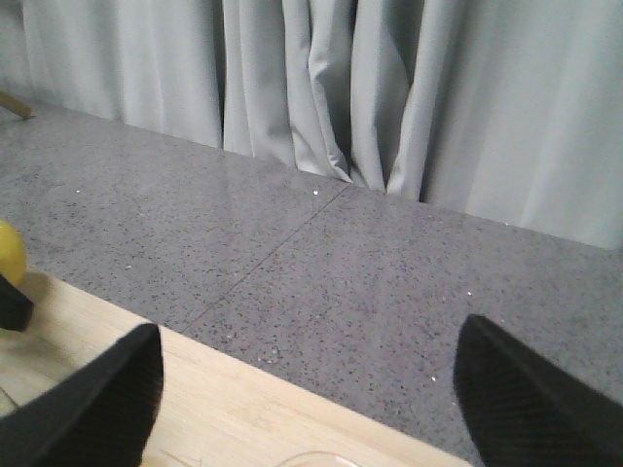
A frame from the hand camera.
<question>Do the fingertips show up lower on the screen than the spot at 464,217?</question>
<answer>Yes.</answer>
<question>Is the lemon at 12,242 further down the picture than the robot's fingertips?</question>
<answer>No.</answer>
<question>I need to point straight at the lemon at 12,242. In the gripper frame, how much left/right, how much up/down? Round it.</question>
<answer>0.20 m to the left; 0.06 m down.</answer>
